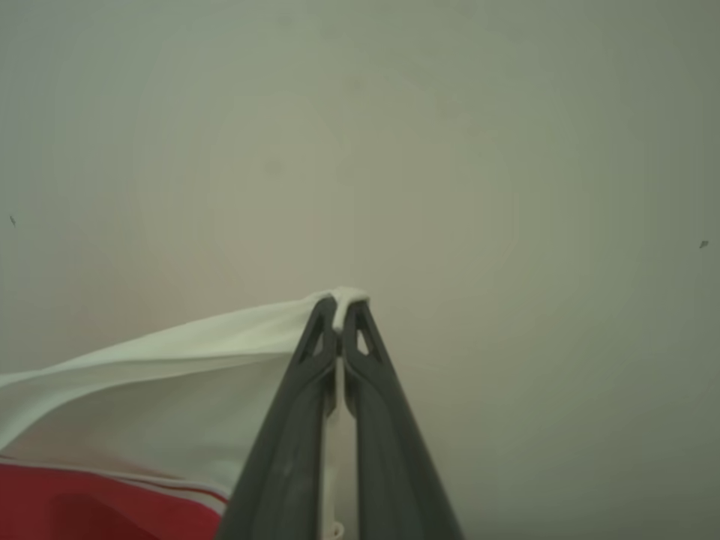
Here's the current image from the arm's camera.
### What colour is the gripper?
Dark grey

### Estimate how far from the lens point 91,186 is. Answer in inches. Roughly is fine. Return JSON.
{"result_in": 11}

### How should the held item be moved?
Keep it pinched and lift gently

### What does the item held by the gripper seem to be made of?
Thin, soft fabric

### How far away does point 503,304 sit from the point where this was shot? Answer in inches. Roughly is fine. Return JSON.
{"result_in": 11}

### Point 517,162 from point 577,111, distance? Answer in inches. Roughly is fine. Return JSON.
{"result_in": 3}

